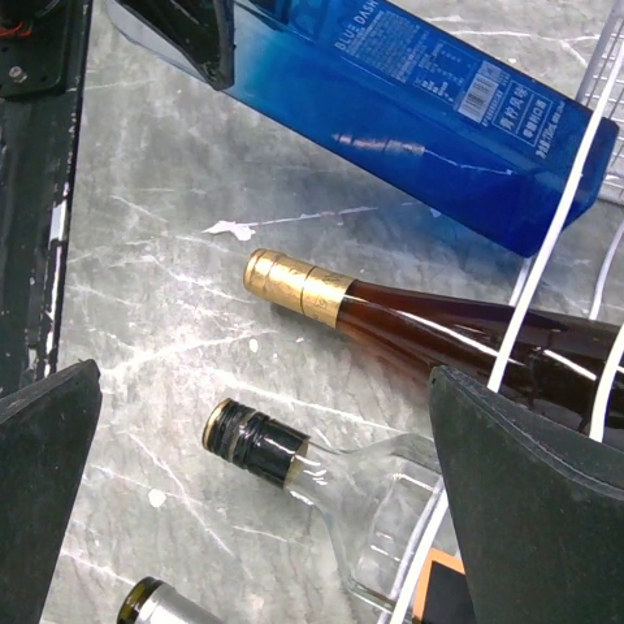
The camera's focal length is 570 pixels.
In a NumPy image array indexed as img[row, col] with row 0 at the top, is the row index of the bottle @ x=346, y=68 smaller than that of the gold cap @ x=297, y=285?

Yes.

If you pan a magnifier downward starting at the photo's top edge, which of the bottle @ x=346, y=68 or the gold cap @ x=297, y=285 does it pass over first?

The bottle.

